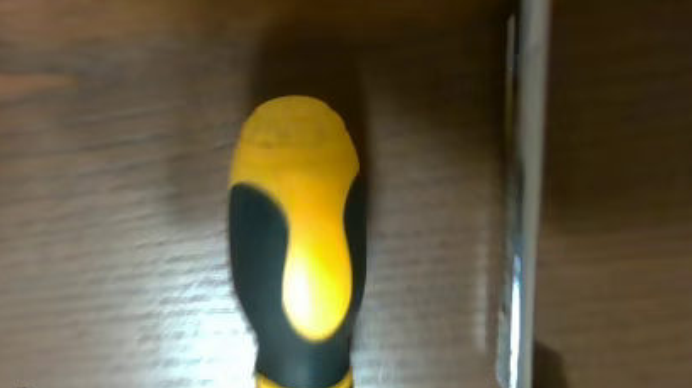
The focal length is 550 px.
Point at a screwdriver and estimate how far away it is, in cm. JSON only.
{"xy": [297, 197], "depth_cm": 10.3}
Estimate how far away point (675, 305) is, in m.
0.13
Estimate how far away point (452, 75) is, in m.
0.12
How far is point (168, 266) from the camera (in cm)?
14.1
